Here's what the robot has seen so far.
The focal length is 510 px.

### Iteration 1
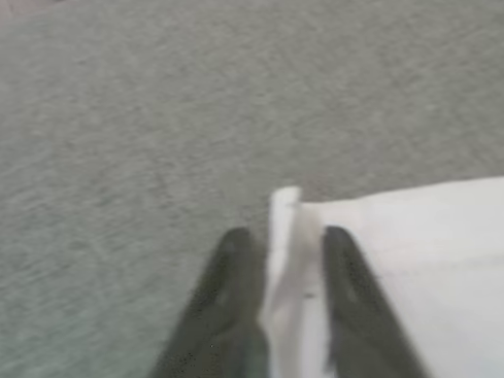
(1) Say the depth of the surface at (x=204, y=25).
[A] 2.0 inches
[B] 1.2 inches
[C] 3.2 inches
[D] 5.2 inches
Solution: [D] 5.2 inches
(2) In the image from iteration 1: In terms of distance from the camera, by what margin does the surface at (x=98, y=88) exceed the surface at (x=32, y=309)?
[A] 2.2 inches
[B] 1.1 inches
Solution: [B] 1.1 inches

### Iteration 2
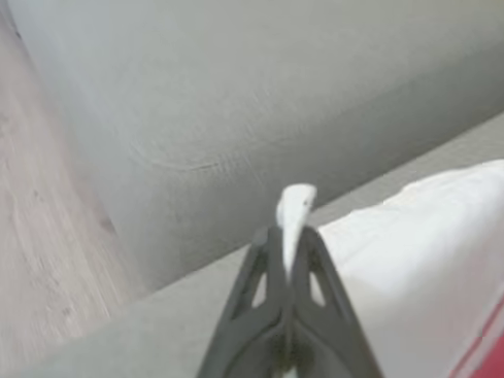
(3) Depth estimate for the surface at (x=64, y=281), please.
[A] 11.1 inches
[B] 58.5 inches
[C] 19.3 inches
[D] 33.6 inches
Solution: [D] 33.6 inches
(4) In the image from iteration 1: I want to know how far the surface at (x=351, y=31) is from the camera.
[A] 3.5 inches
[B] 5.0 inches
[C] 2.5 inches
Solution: [B] 5.0 inches
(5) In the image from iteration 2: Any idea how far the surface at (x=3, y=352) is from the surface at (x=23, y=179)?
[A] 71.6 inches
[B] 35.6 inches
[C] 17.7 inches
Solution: [C] 17.7 inches

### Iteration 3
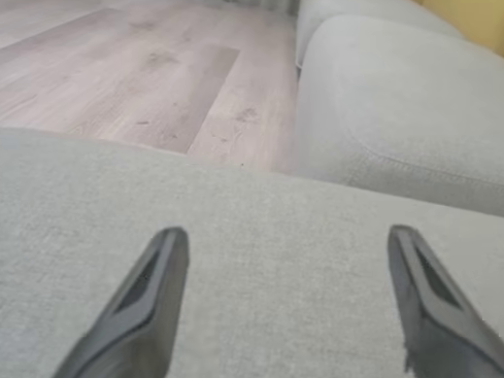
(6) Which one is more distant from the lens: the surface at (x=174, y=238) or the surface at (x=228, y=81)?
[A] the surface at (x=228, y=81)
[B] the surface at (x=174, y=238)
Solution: [A] the surface at (x=228, y=81)
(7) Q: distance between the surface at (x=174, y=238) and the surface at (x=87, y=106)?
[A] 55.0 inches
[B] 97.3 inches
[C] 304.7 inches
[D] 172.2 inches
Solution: [A] 55.0 inches
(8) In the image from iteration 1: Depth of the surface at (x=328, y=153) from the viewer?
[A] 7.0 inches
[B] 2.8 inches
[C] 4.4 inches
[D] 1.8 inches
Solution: [C] 4.4 inches

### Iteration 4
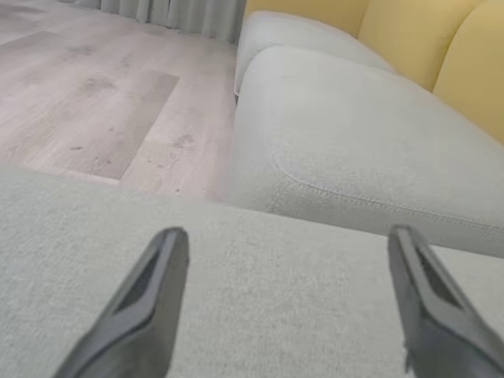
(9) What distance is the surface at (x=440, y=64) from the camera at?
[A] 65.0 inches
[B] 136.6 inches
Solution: [A] 65.0 inches
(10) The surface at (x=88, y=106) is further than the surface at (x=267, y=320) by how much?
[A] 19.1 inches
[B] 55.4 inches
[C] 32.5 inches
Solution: [B] 55.4 inches
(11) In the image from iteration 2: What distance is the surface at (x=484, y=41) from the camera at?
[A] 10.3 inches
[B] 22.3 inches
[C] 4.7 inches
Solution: [B] 22.3 inches
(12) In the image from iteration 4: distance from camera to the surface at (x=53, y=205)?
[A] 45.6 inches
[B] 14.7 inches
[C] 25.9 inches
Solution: [B] 14.7 inches
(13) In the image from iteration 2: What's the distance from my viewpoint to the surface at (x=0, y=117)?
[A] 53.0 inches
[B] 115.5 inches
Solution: [A] 53.0 inches
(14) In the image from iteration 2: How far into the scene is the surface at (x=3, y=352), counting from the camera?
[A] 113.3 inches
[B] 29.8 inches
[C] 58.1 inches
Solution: [B] 29.8 inches
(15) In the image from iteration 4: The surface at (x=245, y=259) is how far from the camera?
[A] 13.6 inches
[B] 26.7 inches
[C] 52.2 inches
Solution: [A] 13.6 inches
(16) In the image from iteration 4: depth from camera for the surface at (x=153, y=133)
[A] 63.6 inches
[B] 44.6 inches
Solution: [A] 63.6 inches
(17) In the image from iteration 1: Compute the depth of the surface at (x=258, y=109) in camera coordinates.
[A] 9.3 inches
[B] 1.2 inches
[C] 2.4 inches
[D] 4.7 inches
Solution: [D] 4.7 inches
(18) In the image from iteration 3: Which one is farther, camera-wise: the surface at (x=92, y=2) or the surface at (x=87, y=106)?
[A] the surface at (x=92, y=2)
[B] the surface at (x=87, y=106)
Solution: [A] the surface at (x=92, y=2)
